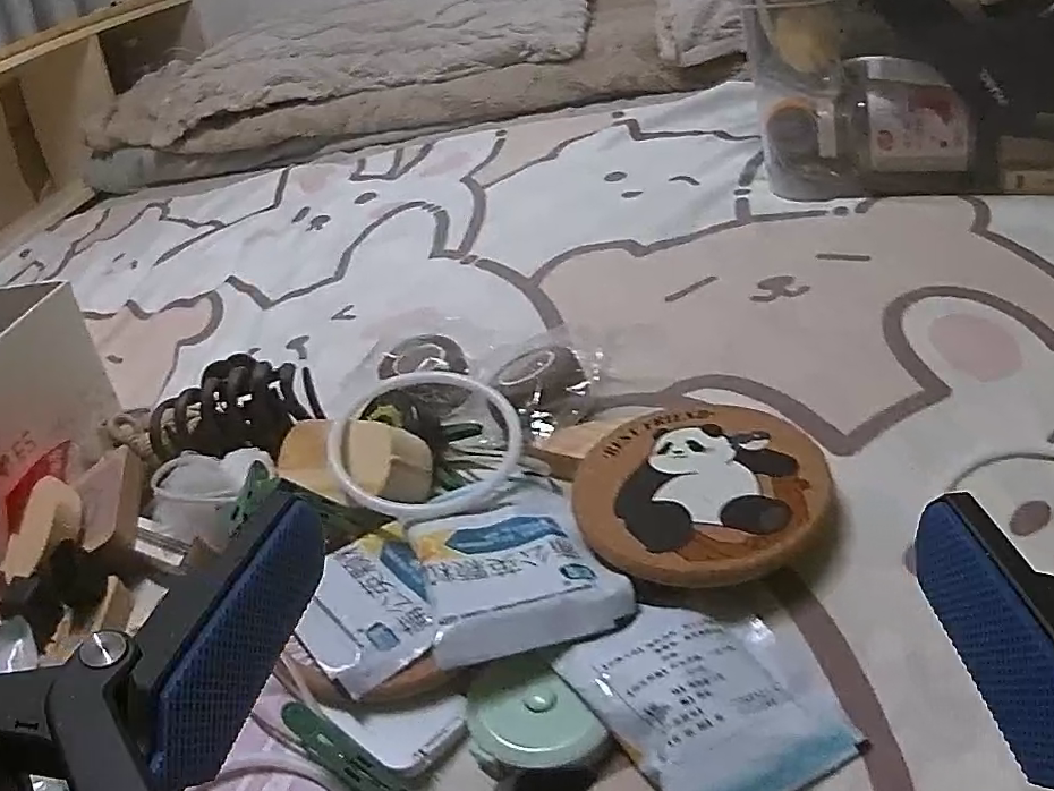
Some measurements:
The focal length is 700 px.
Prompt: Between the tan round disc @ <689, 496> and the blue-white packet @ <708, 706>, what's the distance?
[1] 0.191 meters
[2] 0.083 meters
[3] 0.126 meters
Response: [2]

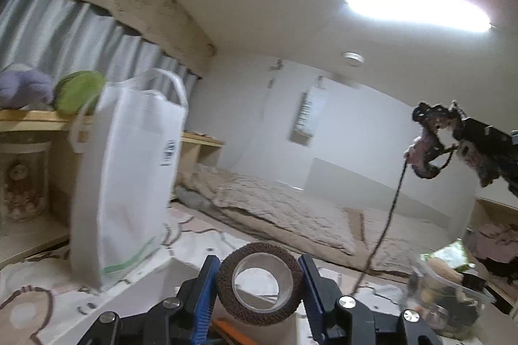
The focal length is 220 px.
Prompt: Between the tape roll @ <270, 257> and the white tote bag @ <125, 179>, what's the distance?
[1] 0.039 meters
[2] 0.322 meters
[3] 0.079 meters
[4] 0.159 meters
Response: [2]

